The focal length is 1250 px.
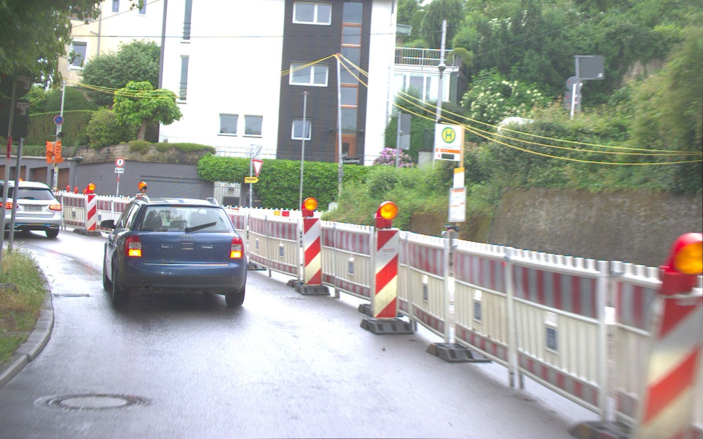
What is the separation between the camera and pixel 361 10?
59.0 m

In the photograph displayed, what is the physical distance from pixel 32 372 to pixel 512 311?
3.94 metres

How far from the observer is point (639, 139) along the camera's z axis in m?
27.7

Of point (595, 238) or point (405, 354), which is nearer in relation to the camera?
point (405, 354)

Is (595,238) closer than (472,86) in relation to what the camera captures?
Yes

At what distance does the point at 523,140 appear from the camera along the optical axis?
103ft

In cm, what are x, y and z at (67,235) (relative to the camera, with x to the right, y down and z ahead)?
(-729, 52, 3247)

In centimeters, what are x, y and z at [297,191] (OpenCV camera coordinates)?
(-219, -100, 5322)

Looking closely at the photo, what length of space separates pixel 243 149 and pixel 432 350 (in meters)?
44.6

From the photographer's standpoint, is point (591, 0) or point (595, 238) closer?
point (595, 238)

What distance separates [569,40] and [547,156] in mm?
27691

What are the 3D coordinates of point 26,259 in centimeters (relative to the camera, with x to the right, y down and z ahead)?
(-514, 70, 2001)

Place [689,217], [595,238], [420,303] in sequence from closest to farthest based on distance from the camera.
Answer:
[420,303] < [689,217] < [595,238]

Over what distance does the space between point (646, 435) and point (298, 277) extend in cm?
1444

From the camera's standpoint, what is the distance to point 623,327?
308 inches

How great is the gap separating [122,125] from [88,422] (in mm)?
48581

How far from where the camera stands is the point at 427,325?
14246mm

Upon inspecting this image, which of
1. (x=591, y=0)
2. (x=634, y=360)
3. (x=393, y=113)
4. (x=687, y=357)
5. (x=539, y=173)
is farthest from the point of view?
(x=591, y=0)

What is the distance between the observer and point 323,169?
175 feet

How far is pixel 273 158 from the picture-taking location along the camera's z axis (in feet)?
172

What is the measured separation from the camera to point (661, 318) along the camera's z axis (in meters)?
7.12

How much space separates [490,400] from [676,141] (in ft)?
56.4

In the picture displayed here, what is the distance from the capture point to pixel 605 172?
92.0 ft
